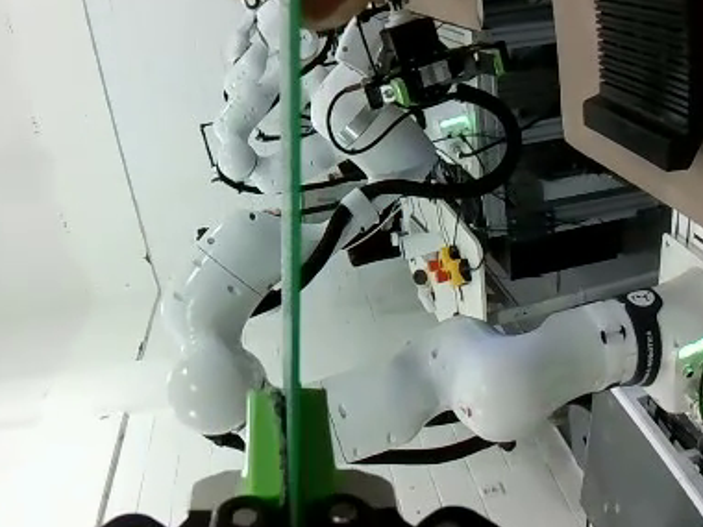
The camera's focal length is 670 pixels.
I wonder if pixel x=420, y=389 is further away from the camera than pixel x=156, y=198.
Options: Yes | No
No

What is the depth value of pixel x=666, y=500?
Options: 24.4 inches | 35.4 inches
35.4 inches

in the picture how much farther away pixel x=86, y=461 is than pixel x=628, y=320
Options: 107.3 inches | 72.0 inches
107.3 inches

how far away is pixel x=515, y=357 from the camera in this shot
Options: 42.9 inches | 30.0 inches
30.0 inches

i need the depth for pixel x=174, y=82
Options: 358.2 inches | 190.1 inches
190.1 inches

